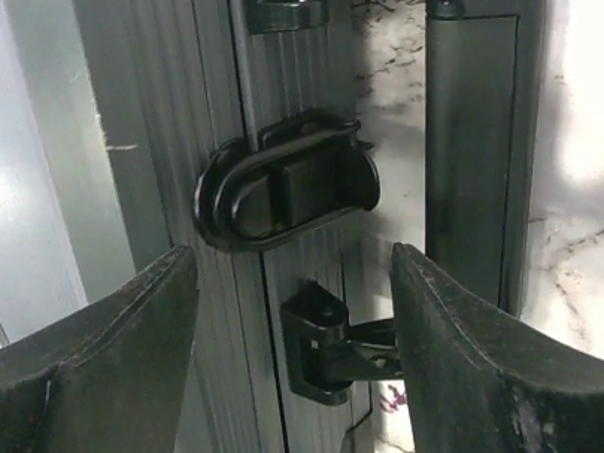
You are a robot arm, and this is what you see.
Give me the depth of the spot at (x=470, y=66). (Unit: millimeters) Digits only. 135
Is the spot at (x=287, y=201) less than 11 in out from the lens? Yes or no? yes
